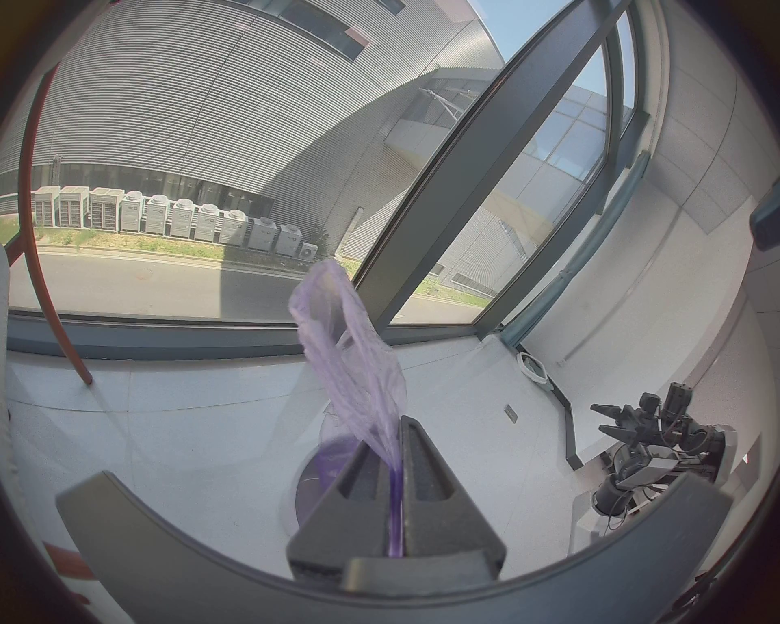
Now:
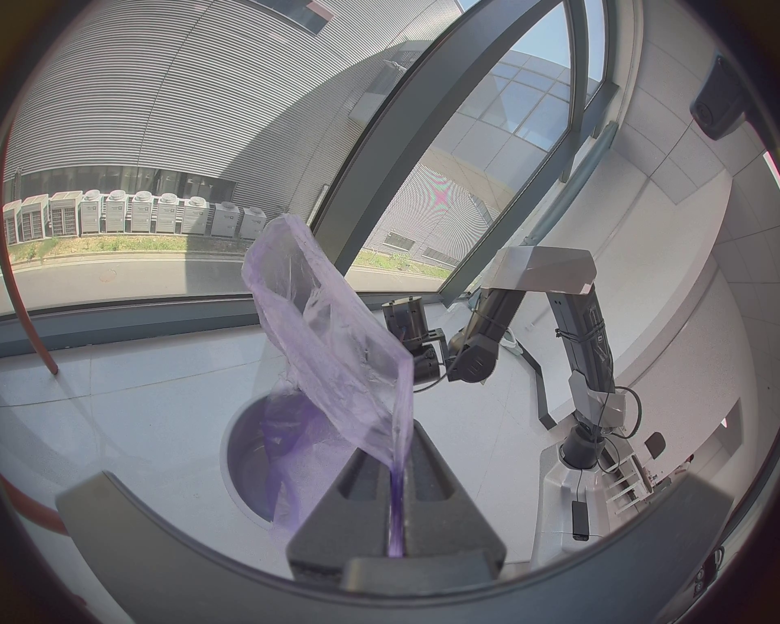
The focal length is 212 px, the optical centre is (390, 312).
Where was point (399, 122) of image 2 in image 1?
[459, 166]
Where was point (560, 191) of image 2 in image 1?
[596, 223]
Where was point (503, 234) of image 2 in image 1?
[541, 268]
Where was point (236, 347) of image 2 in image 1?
[280, 376]
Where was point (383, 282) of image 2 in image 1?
[416, 313]
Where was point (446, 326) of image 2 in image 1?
[477, 359]
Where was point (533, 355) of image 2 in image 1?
[564, 392]
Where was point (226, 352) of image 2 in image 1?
[270, 380]
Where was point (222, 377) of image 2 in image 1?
[265, 407]
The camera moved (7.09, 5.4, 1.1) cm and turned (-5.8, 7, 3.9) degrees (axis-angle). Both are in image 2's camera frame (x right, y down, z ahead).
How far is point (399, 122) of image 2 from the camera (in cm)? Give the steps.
In image 1: (459, 166)
Lens distortion: too large to triangulate
Depth ≈ 41.5 cm
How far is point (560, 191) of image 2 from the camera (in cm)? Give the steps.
In image 1: (596, 223)
Lens distortion: too large to triangulate
Depth ≈ 181.6 cm
